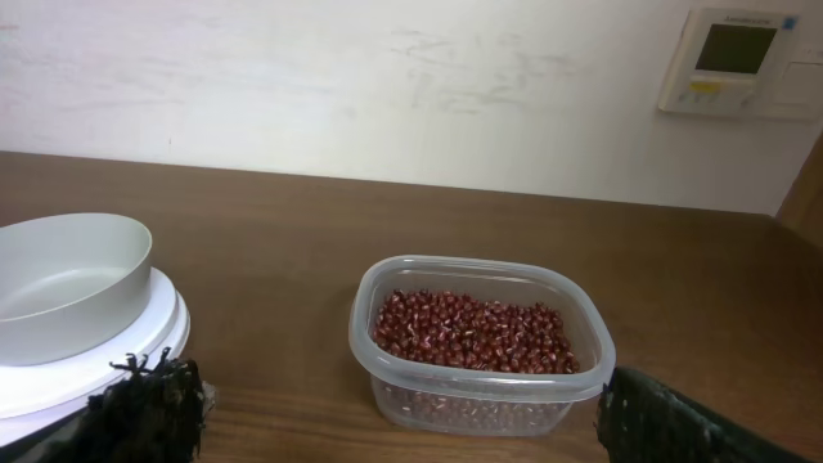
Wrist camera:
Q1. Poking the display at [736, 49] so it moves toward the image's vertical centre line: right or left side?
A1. right

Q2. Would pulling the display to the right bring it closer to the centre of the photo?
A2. no

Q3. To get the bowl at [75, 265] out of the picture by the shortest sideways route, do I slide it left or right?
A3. left

